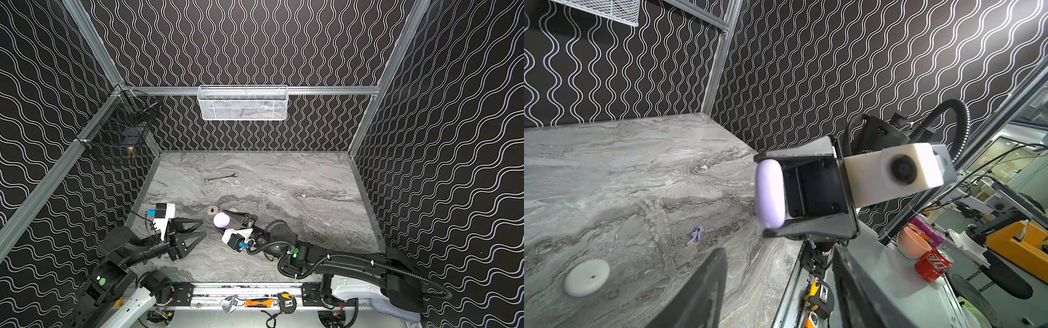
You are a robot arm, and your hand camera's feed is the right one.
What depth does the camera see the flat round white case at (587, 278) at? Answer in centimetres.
28.3cm
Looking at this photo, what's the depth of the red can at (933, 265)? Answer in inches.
25.4in
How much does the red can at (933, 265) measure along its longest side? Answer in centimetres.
12.1cm
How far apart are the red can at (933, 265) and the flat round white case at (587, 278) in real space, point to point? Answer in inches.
36.6in
